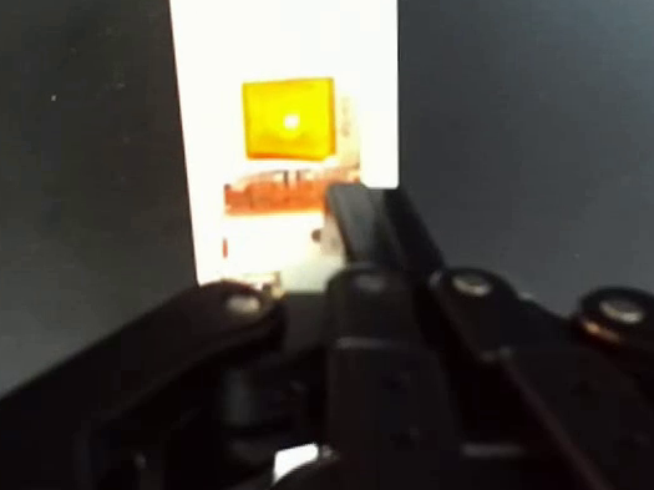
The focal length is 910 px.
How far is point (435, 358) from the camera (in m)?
0.104
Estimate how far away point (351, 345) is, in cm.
10.6
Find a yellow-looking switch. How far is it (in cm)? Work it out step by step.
Location: (285, 105)
Endpoints: (244, 122), (335, 118)
Apparent size = √((335 − 244)² + (122 − 118)²) = 91 px
Actual size ≈ 2.0 cm
Depth = focal length × actual size ÷ apparent size = 910 × 2.0 ÷ 91 = 20.0 cm
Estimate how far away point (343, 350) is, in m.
0.105
